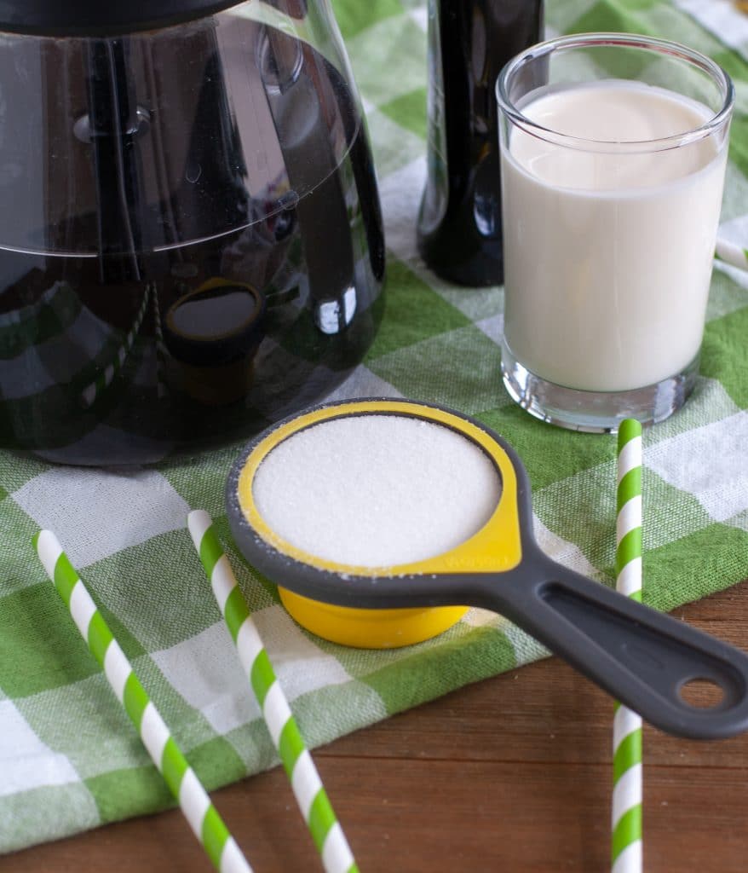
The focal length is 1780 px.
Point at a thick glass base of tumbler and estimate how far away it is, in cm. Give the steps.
Location: (594, 401)
Endpoints: (506, 390), (682, 403)
Apparent span = sqrt((682 - 506)^2 + (403 - 390)^2) = 176 px
Physical span ≈ 5.2 cm
Distance from the camera = focal length * physical span / apparent span = 1780 * 5.2 / 176 = 52.6 cm
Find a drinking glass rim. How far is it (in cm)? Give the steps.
Location: (625, 43)
Endpoints: (496, 87), (733, 96)
Apparent span = sqrt((733 - 496)^2 + (96 - 87)^2) = 237 px
Physical span ≈ 6.6 cm
Distance from the camera = focal length * physical span / apparent span = 1780 * 6.6 / 237 = 49.6 cm
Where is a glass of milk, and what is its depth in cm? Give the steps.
Location: (608, 225)
Endpoints: (595, 431), (618, 37)
Apparent span = sqrt((618 - 595)^2 + (431 - 37)^2) = 395 px
Physical span ≈ 11.2 cm
Distance from the camera = focal length * physical span / apparent span = 1780 * 11.2 / 395 = 50.5 cm
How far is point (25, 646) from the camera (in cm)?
47.1
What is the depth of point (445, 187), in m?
0.58
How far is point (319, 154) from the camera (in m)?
0.49
